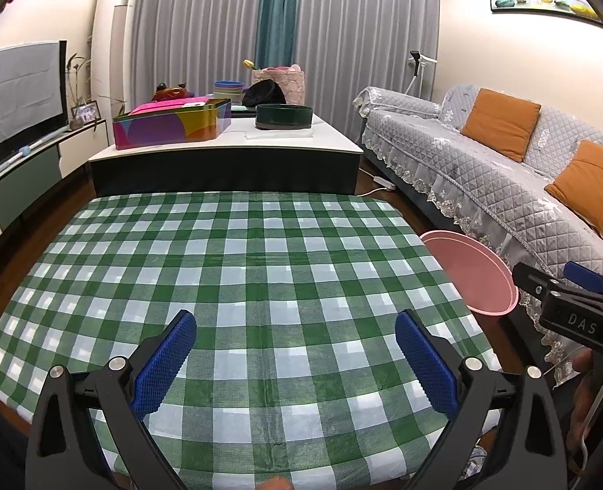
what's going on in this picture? robot grippers with blue pads are held over a table with a green and white checked cloth, in a living room with a grey sofa, a tv and curtains.
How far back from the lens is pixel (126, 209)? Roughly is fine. about 406 millimeters
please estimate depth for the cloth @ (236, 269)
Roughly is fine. about 309 millimeters
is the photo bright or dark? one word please bright
